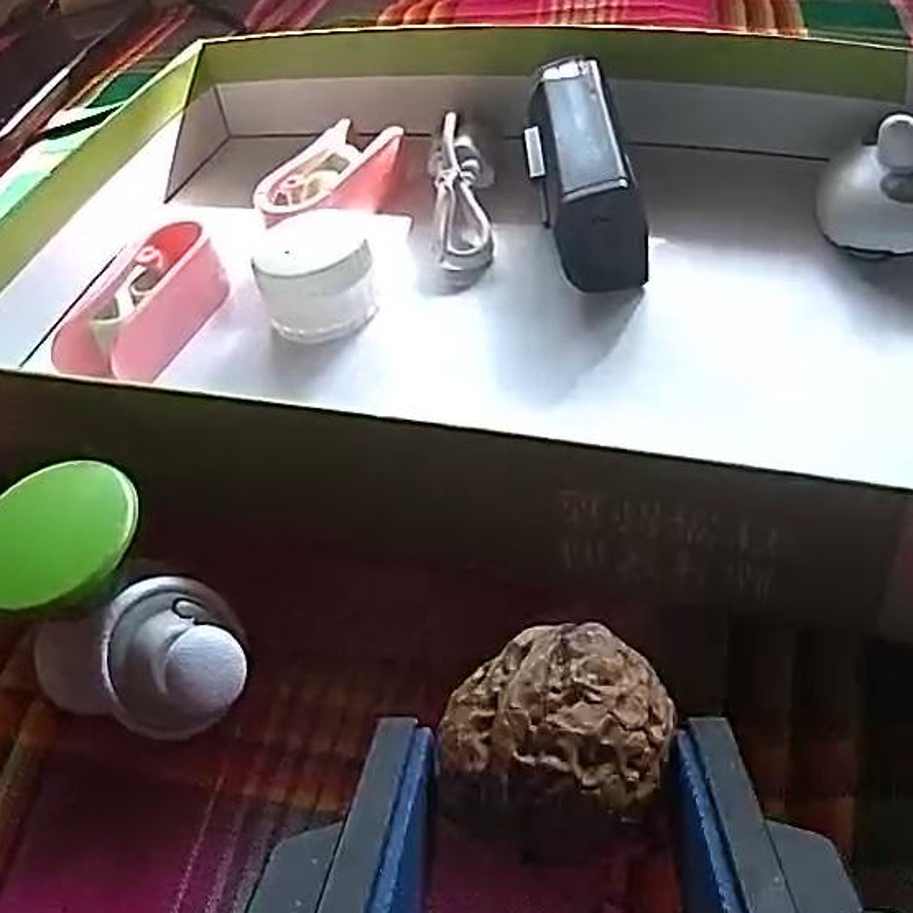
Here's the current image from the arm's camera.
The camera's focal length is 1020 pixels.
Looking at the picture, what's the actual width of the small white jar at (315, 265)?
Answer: 1 in
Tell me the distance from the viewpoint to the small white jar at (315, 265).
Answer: 8 in
